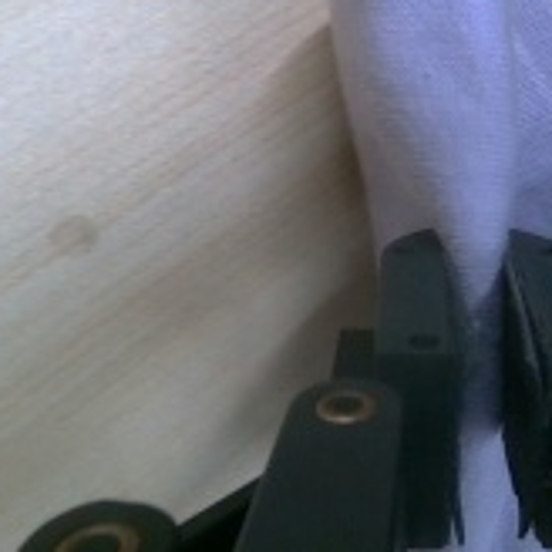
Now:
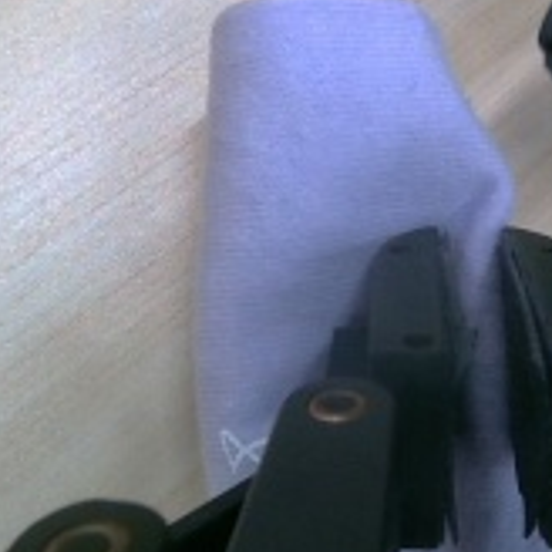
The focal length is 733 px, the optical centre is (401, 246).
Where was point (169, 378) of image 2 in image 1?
[266, 323]
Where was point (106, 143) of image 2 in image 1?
[218, 97]
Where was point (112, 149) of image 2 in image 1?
[224, 104]
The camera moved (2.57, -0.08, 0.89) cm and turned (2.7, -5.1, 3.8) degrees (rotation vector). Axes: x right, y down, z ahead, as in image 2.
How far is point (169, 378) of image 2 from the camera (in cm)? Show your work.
Same point in image 1: (266, 323)
Lens distortion: small
Without the rotation = (266, 323) rotated by (-2.7, 5.1, -3.8) degrees = (338, 364)
Disparity in x = 338 − 169 = 169 px
Pixels from centre = 338 − 401 = -63 px
Depth = (focal length × move right − pixels from centre × move ahead) / disparity = (733 × 2.57 − (-63) × 0.89) / 169 = (1883.81 − (-56.07)) / 169 = 1939.88 / 169 = 11.5 cm
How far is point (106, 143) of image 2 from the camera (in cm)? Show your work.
Same point in image 1: (218, 97)
Lens distortion: small
Without the rotation = (218, 97) rotated by (-2.7, 5.1, -3.8) degrees = (279, 145)
Disparity in x = 279 − 106 = 173 px
Pixels from centre = 279 − 401 = -122 px
Depth = (focal length × move right − pixels from centre × move ahead) / disparity = (733 × 2.57 − (-122) × 0.89) / 173 = (1883.81 − (-108.58)) / 173 = 1992.39 / 173 = 11.5 cm
